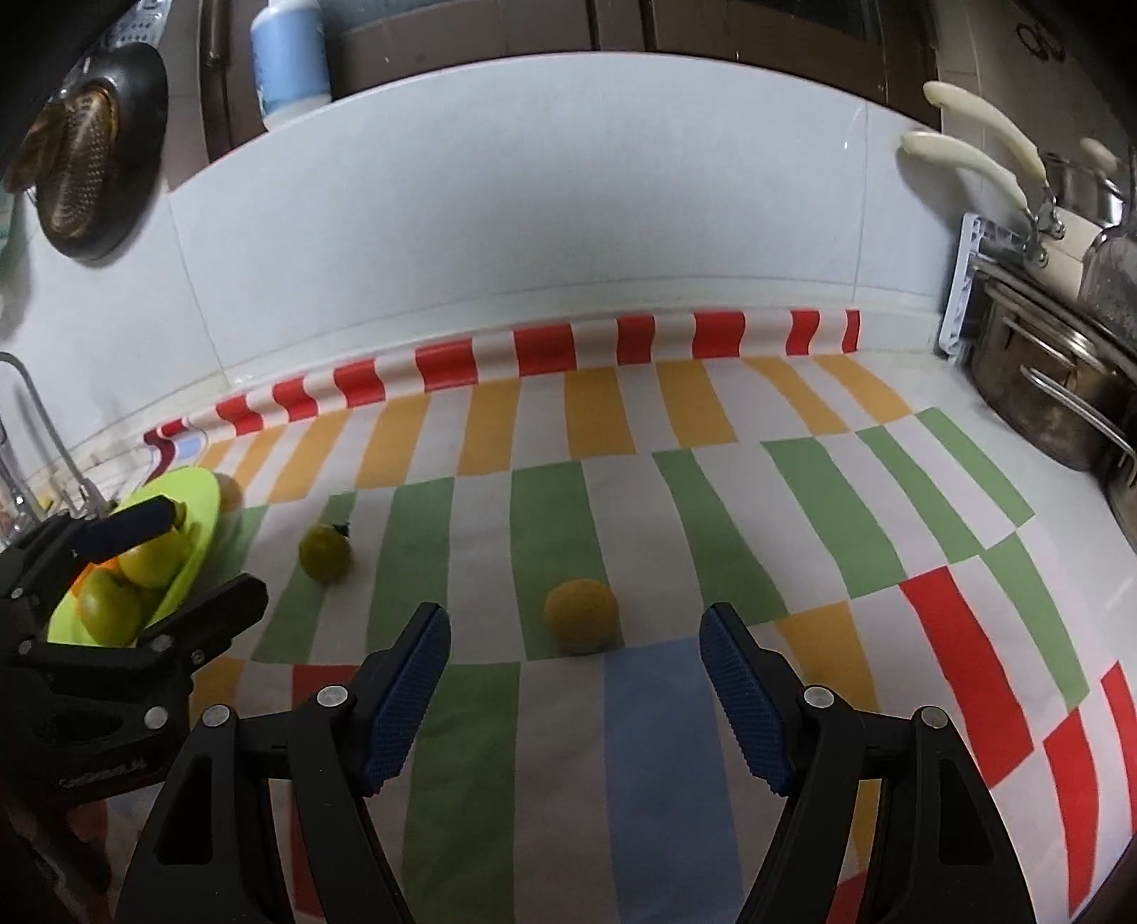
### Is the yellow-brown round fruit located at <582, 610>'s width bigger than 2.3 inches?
No.

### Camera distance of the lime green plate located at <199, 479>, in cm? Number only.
24.6

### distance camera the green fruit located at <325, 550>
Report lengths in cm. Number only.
18.2

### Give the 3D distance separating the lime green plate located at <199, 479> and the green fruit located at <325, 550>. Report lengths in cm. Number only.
18.7

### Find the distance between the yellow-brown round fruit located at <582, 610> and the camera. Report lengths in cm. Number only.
15.1

